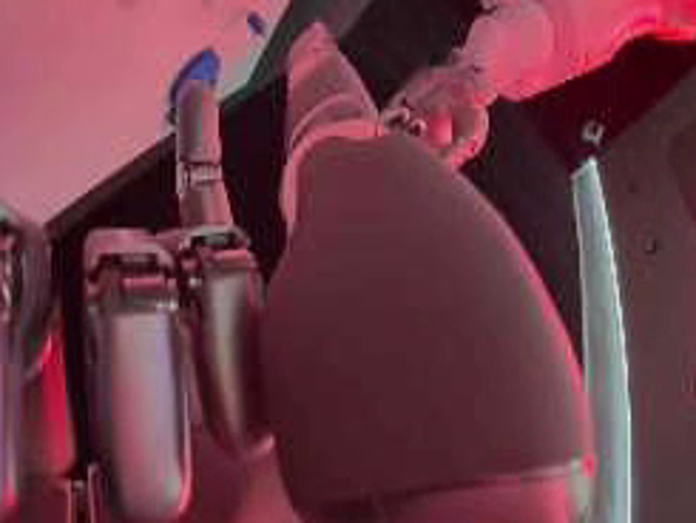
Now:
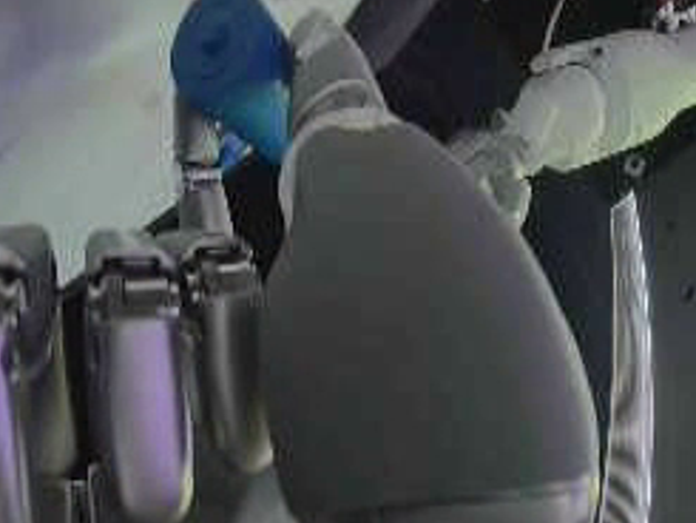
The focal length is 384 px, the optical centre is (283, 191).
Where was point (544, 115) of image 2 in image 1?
[495, 46]
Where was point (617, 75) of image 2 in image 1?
[565, 7]
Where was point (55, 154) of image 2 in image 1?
[39, 40]
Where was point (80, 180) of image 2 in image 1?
[60, 80]
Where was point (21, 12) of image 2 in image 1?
out of view
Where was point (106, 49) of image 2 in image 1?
out of view
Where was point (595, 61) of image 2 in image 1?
out of view
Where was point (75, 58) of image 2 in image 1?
out of view
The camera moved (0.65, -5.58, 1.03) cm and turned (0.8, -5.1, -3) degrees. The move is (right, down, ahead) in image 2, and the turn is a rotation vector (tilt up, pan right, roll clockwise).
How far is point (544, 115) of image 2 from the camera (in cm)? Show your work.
Match in image 1: (495, 46)
Lens distortion: too large to triangulate
Estimated depth ≈ 34.4 cm
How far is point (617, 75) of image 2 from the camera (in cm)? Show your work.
Match in image 1: (565, 7)
Lens distortion: too large to triangulate
Estimated depth ≈ 31.9 cm
